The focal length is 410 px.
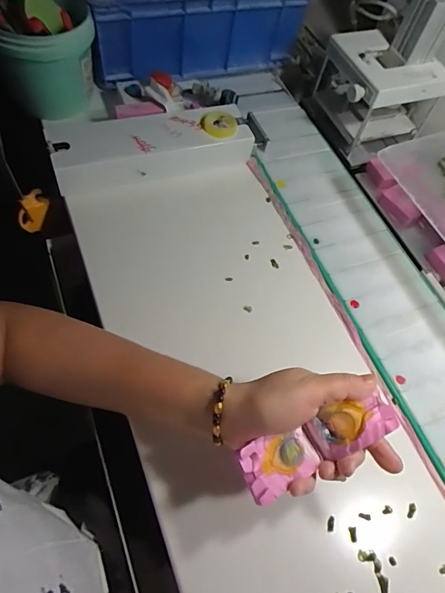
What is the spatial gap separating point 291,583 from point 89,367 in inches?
9.67

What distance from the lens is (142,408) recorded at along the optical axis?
34.0cm

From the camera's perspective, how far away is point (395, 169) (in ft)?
1.552

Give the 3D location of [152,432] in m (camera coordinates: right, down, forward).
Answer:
(-0.065, 0.126, 0.383)

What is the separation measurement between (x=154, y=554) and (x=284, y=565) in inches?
6.23

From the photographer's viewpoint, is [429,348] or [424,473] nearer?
[424,473]

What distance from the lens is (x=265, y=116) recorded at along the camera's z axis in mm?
623

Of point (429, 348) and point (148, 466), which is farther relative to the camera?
point (429, 348)

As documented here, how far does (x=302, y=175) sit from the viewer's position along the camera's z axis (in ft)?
1.871

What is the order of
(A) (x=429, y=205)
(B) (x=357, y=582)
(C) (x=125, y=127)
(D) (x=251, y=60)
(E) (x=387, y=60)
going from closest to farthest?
(B) (x=357, y=582) < (A) (x=429, y=205) < (C) (x=125, y=127) < (E) (x=387, y=60) < (D) (x=251, y=60)

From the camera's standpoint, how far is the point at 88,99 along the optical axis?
0.575 m

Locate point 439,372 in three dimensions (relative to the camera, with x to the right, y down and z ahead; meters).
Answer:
(0.235, 0.082, 0.447)

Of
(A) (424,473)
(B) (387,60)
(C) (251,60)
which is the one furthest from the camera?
(C) (251,60)

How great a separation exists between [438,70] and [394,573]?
593 millimetres

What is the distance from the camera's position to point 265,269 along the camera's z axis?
496 millimetres

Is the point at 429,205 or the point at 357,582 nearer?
the point at 357,582

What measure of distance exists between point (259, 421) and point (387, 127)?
0.522 meters

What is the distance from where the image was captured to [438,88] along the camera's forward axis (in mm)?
556

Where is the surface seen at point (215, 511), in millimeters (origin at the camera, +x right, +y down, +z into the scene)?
(-6, 188, 361)

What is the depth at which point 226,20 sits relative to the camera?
0.588m

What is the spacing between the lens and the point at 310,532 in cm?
36.5

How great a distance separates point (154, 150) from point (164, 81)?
0.118m

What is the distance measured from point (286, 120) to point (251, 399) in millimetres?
471
